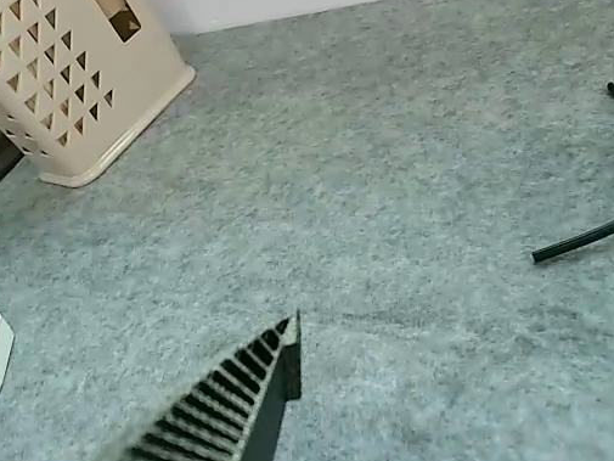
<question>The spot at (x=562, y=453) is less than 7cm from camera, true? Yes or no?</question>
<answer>No</answer>
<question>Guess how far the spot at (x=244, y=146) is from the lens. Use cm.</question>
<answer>That's 35.2cm.</answer>
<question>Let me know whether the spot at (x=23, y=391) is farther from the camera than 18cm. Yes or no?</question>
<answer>Yes</answer>
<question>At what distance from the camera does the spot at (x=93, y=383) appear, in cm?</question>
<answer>I'd say 25.6cm.</answer>
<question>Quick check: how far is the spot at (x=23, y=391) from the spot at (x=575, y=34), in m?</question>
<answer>I get 0.345m.</answer>
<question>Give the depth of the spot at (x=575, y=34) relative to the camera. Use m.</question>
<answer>Roughly 0.308m from the viewpoint.</answer>
